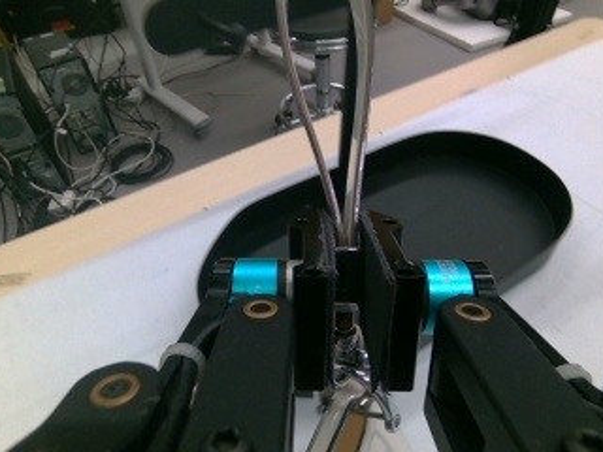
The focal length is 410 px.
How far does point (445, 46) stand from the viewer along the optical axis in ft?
7.028

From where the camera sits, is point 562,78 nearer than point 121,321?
No

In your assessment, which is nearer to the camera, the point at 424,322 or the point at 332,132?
the point at 424,322

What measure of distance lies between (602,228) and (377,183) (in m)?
0.184

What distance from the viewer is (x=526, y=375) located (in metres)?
0.055

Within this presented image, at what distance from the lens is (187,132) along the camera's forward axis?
169.8 cm

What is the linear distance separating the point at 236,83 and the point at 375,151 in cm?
181.1

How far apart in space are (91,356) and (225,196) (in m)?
0.181

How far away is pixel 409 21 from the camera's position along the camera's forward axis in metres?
2.352

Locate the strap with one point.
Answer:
(345, 113)

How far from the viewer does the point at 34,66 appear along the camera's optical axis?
1.359 meters

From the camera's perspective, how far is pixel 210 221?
13.80 inches

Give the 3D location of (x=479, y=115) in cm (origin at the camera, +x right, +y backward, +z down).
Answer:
(19.8, -45.3, -12.3)

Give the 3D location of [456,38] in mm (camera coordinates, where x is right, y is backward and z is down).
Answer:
(796, -2078, -961)

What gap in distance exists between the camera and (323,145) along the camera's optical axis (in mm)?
453

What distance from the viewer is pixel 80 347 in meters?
0.273

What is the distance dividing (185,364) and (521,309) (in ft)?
0.891

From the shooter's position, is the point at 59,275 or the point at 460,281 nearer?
the point at 460,281
